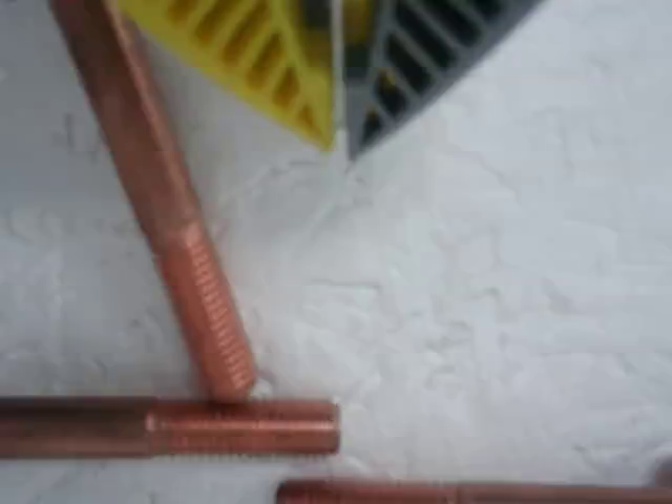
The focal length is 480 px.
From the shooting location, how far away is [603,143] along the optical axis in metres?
0.129

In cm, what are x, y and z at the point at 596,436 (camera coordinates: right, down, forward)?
(7.5, 5.3, 13.2)

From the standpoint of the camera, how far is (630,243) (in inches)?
5.14

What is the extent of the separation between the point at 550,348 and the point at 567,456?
30 mm

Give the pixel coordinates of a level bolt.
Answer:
(167,428)

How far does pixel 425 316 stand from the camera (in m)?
0.133

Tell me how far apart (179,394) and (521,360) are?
9.6 cm

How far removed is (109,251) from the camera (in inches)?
5.19

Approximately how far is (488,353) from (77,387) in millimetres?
116

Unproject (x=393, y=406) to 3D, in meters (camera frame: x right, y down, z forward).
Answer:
(0.019, 0.045, 0.134)

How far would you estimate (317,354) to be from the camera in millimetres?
134

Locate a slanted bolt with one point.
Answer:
(159,200)

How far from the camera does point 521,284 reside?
0.132 metres

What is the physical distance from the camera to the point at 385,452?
5.28 inches

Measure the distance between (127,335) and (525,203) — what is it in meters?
0.116

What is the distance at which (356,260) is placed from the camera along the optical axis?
0.435 feet
